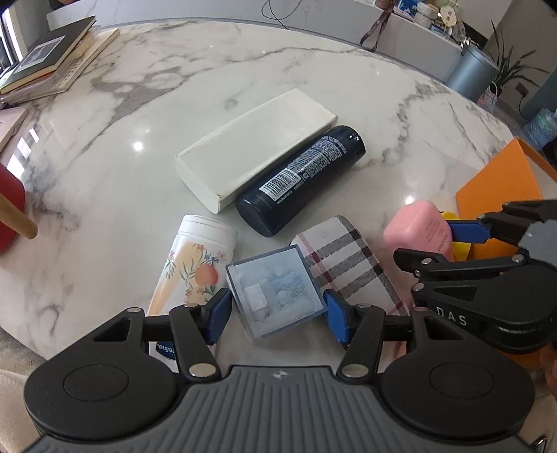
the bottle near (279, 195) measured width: 3.5 cm
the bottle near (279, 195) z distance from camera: 18.5 cm
